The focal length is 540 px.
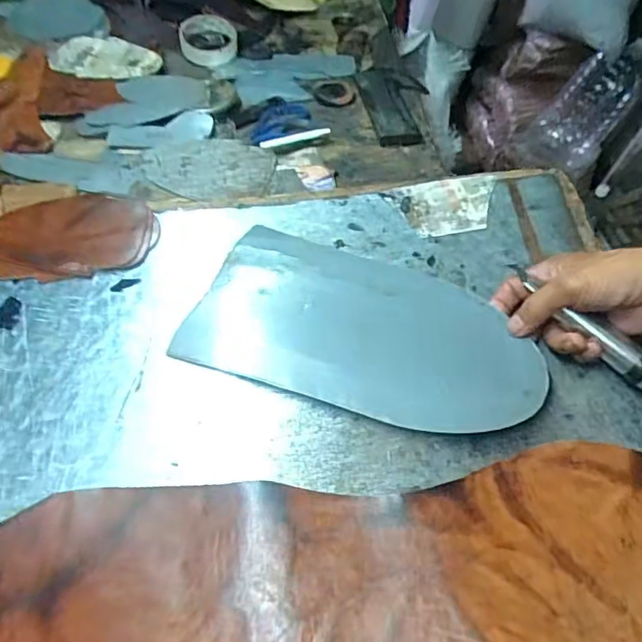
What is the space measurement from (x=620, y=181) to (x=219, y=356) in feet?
5.711

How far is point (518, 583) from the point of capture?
357 millimetres

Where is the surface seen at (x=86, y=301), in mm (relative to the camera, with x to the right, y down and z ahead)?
(-222, -18, 513)

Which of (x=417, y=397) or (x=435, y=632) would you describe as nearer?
(x=435, y=632)

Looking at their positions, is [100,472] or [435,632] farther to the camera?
[100,472]

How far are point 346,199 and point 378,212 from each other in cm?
3.9

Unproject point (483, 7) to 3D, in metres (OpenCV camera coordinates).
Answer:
(0.640, -1.232, 2.134)

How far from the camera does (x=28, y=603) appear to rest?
356 mm

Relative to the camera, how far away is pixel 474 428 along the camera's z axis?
0.408 meters

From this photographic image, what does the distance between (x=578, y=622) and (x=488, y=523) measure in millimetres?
76

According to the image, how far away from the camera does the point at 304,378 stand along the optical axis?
1.480 feet

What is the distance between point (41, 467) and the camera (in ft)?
1.371

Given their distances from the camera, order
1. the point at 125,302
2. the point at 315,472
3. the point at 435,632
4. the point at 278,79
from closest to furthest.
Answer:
the point at 435,632, the point at 315,472, the point at 125,302, the point at 278,79

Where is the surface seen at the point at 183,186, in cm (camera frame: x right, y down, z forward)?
(-16.0, -15.6, 63.3)

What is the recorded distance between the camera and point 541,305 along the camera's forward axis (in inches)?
16.72

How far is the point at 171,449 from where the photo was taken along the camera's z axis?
1.389ft

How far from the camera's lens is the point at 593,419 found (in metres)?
0.428

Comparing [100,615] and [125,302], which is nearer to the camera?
[100,615]

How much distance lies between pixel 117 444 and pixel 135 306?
139 mm

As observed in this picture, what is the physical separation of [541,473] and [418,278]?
199 mm

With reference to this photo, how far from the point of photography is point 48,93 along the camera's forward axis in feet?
2.359

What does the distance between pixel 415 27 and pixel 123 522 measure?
211.9 cm

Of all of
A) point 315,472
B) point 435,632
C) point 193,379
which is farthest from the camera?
point 193,379
